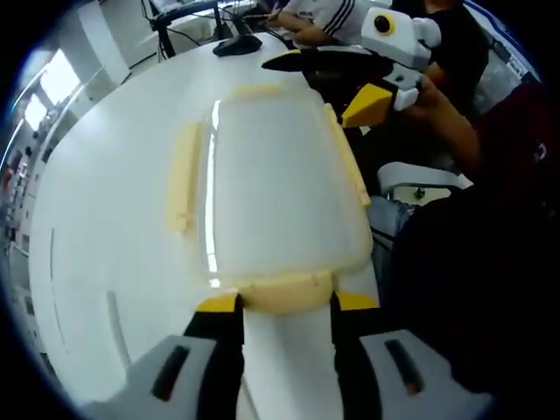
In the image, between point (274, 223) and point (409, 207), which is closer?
point (274, 223)

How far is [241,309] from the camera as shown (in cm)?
9.5

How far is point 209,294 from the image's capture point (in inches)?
4.77

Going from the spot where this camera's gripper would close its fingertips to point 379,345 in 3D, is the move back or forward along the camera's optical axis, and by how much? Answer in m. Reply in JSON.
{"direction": "back", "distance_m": 0.076}

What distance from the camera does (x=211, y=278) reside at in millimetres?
124

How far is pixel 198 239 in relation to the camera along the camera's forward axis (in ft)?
0.438

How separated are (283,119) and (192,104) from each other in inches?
5.34

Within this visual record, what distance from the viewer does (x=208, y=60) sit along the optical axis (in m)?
0.255

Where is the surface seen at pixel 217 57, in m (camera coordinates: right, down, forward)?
(-0.134, -0.304, 0.258)

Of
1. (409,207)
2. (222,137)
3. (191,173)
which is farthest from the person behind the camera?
(409,207)

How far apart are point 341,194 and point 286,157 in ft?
0.184

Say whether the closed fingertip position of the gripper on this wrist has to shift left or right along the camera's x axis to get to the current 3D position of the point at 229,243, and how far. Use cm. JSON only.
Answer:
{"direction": "left", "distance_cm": 3.7}

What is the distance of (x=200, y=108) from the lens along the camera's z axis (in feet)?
0.637

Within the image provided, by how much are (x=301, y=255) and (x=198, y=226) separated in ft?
0.273

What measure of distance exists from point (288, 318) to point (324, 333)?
0.099ft

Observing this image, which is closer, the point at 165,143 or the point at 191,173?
the point at 191,173

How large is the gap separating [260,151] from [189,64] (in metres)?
0.330

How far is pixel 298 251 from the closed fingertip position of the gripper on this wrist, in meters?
0.024

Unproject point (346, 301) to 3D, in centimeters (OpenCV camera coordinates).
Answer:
(3.5, 5.2, 9.0)

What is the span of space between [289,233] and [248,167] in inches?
2.56

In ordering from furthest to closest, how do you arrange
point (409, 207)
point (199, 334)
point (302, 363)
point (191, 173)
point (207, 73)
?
point (409, 207)
point (207, 73)
point (191, 173)
point (302, 363)
point (199, 334)

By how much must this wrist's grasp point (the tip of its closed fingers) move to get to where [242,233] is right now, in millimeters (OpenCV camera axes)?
(-28, -33, 8)

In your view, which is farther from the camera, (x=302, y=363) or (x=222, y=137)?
(x=222, y=137)

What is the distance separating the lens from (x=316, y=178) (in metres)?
0.147

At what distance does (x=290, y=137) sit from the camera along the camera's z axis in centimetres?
16.2

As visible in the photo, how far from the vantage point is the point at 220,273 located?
4.86 inches

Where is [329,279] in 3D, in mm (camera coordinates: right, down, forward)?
(29, 45, 110)
